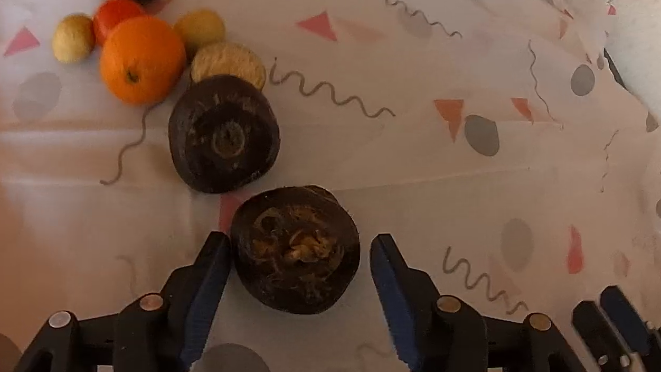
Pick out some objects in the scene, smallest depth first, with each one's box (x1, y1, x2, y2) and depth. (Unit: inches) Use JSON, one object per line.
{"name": "dark brown round vegetable", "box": [231, 186, 360, 314], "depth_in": 4.0}
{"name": "dark brown round vegetable", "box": [168, 75, 280, 193], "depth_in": 4.3}
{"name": "orange fruit", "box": [100, 15, 186, 105], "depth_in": 4.5}
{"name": "small yellow fruit", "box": [51, 14, 96, 63], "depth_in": 4.8}
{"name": "small yellow fruit", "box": [191, 42, 266, 90], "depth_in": 5.2}
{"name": "small yellow fruit", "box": [174, 8, 226, 60], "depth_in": 5.4}

